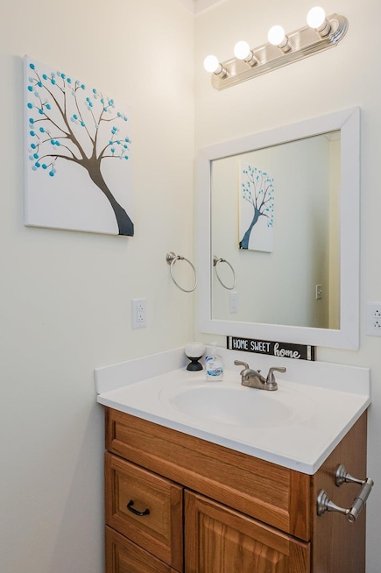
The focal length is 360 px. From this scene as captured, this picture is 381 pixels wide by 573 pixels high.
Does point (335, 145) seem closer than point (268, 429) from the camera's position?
No

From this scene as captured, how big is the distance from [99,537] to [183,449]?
2.01 feet

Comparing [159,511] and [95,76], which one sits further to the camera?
[95,76]

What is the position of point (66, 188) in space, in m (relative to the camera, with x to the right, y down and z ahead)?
(-0.41, -0.32, 1.25)

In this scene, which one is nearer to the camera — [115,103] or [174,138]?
[115,103]

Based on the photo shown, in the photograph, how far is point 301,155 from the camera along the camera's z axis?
1.43 m

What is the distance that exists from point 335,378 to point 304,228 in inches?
23.7

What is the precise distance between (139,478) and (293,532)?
1.85 ft

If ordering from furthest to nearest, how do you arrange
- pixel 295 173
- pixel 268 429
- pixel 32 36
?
pixel 295 173, pixel 32 36, pixel 268 429

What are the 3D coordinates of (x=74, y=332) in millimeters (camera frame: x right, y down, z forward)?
(-402, 166, 1290)

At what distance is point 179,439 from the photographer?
108 cm

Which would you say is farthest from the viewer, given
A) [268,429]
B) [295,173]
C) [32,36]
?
[295,173]

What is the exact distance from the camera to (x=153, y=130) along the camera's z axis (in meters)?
1.59

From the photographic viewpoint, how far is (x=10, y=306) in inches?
44.2

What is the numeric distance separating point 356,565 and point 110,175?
162 centimetres

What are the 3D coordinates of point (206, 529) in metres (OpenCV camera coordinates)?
(0.05, 0.71, 1.01)

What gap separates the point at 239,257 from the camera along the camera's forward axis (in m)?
1.66

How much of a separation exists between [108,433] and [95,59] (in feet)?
4.48

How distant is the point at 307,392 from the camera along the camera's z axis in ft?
4.24

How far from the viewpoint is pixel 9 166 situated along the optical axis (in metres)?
1.13

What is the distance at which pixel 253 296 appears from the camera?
159 centimetres

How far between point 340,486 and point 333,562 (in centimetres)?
20

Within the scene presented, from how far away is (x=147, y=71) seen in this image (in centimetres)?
157
